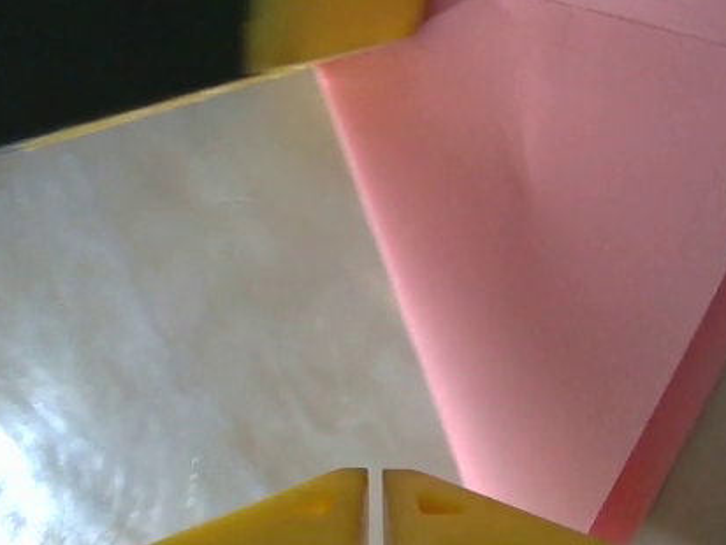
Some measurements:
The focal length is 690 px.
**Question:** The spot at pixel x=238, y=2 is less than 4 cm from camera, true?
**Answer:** no

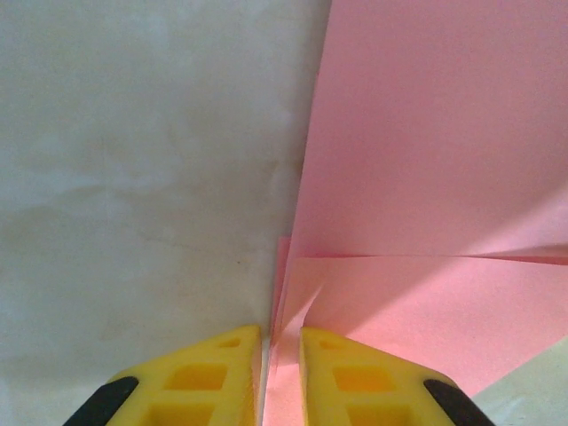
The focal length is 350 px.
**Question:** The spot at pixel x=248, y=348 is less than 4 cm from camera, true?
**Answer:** no

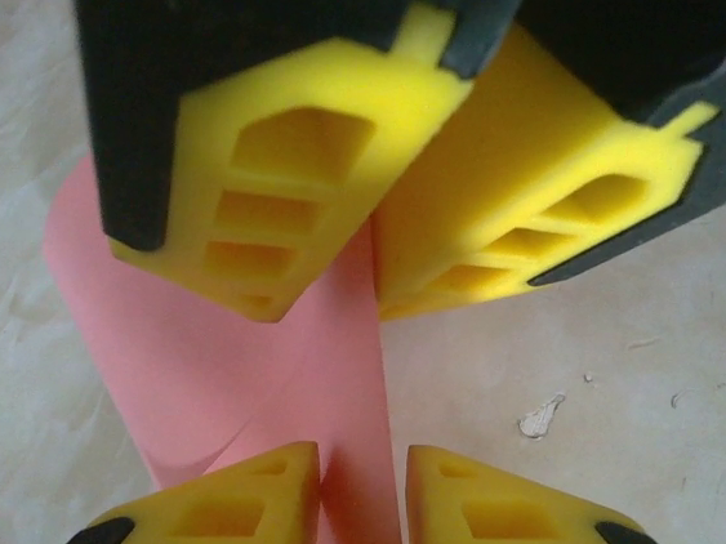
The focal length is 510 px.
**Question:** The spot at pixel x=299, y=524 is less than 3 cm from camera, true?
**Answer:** no

